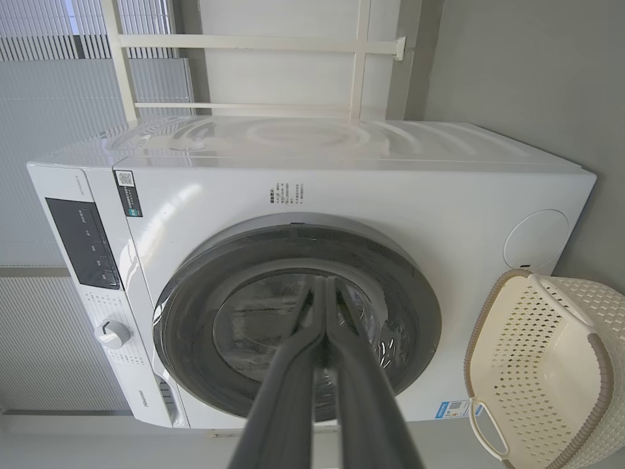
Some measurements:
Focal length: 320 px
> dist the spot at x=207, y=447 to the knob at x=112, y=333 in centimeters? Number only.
158.5
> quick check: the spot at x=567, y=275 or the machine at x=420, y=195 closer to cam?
machine at x=420, y=195
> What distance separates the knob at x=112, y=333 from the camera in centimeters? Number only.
52.9
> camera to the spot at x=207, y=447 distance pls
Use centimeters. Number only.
172.7
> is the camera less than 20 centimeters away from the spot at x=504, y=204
No
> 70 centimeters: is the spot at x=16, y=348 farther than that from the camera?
Yes
